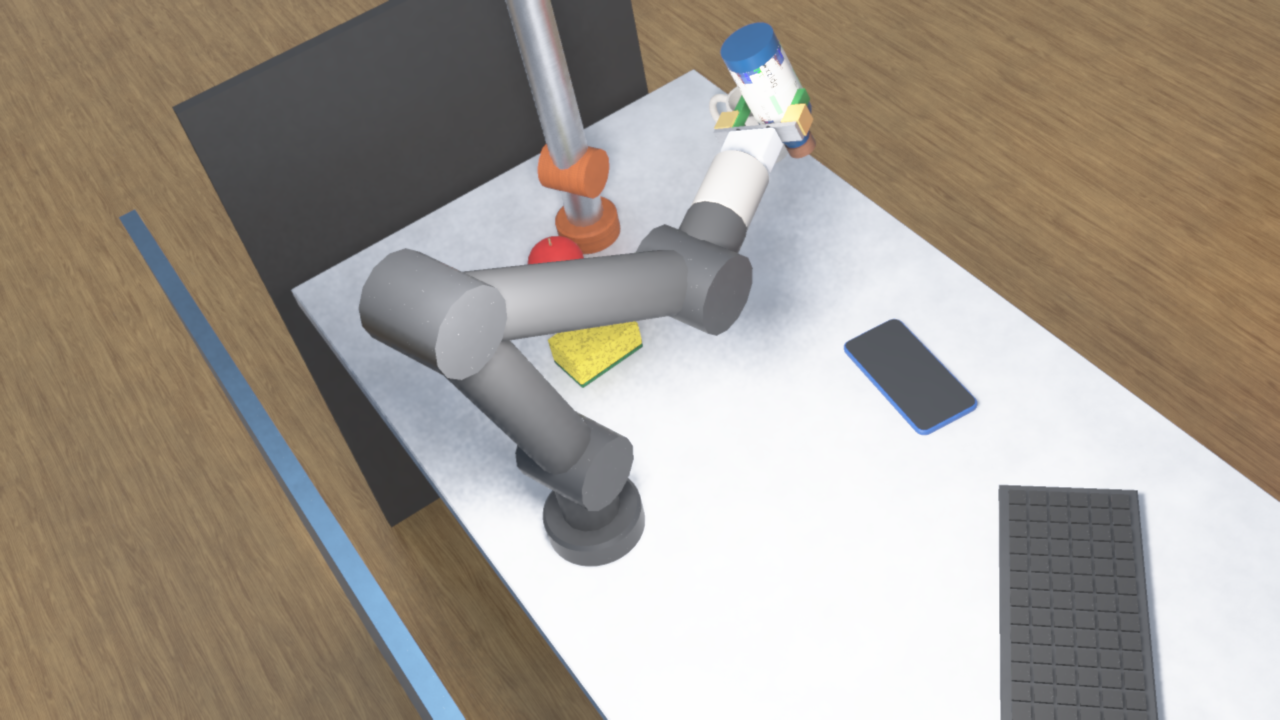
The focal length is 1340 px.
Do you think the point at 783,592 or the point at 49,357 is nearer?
the point at 783,592

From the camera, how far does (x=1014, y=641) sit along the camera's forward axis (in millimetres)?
1205

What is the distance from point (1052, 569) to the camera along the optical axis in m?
1.247

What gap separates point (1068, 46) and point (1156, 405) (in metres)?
1.008

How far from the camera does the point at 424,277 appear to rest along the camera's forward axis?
3.340 feet

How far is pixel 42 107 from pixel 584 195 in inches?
92.89

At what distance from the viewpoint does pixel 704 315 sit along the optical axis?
3.880ft

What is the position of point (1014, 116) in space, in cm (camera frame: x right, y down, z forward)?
(77.7, -50.5, 278.2)

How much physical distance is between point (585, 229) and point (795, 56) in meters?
1.553

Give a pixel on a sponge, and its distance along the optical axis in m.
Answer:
[594,350], 1.493 m

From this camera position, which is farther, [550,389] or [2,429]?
[2,429]

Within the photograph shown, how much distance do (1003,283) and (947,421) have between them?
1.160m

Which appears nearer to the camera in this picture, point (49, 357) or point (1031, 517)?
point (1031, 517)

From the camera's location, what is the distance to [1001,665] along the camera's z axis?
3.922 ft

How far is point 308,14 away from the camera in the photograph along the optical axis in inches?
137.31

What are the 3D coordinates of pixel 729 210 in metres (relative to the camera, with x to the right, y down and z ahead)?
(0.082, -0.137, 1.231)

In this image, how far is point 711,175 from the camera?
126.0 centimetres

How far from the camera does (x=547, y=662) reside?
2101mm
